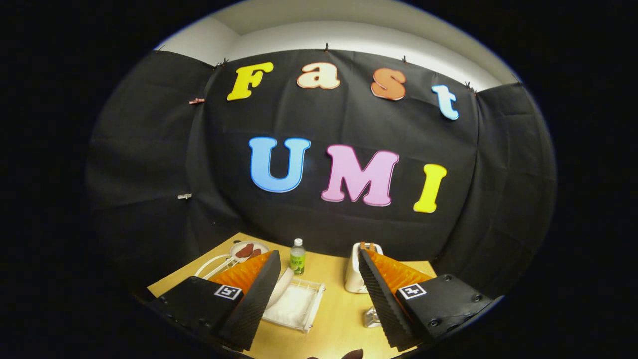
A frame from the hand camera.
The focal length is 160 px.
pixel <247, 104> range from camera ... 74.7 centimetres
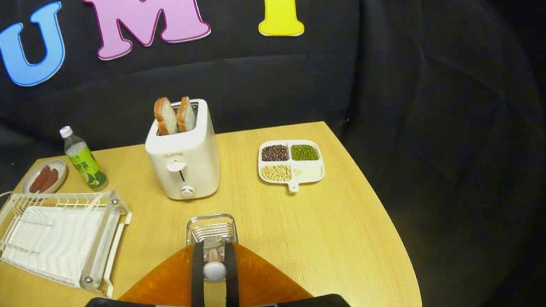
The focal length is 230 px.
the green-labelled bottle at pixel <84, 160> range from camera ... 40.3 centimetres
